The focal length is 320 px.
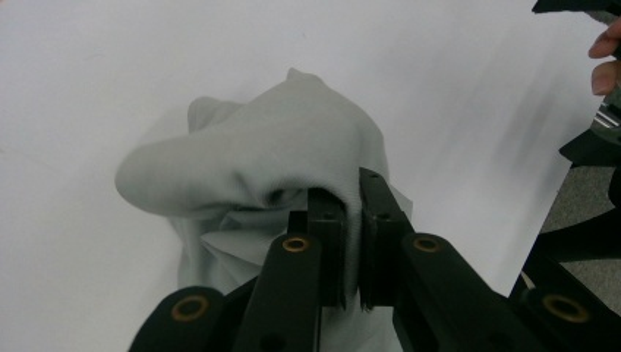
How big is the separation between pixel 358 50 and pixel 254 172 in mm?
233

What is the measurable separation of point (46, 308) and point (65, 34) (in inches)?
8.76

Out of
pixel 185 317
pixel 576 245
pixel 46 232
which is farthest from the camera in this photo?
pixel 576 245

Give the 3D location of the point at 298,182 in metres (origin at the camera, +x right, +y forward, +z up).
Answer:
(-0.004, 0.095, -0.002)

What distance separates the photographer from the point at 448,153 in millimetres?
286

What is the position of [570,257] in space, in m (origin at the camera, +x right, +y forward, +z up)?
(0.370, 0.449, -0.116)

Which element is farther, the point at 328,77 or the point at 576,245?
the point at 576,245

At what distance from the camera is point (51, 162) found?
0.249m

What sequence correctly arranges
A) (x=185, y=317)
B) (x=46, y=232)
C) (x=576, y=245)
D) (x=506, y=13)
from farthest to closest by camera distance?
(x=576, y=245)
(x=506, y=13)
(x=46, y=232)
(x=185, y=317)

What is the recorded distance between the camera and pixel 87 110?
260 mm

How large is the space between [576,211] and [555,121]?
2.742 ft

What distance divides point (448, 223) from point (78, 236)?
29.7cm

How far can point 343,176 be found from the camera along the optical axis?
0.095 metres

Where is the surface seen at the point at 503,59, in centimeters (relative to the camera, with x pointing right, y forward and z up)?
(19.0, 31.2, 11.5)

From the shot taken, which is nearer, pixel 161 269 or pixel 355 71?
pixel 161 269

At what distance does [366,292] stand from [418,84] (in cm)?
25.8

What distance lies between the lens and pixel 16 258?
0.232m

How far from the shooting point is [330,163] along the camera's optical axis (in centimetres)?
9.6

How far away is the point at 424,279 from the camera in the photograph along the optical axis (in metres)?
0.060

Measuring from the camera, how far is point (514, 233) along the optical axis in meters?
0.276

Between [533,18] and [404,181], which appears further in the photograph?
[533,18]

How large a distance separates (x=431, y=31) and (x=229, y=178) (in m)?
0.281

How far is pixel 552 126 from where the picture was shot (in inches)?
11.89
